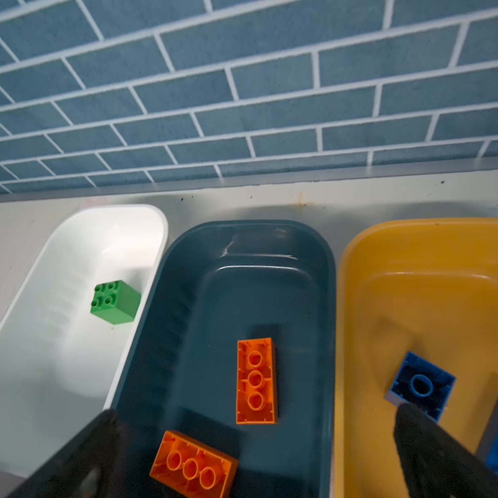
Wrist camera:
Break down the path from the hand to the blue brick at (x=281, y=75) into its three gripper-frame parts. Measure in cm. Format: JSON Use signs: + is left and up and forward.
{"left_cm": -3.4, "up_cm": 11.7, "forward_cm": 28.6}
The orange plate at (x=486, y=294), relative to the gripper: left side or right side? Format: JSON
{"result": "right"}
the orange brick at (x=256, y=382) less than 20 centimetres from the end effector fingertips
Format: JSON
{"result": true}
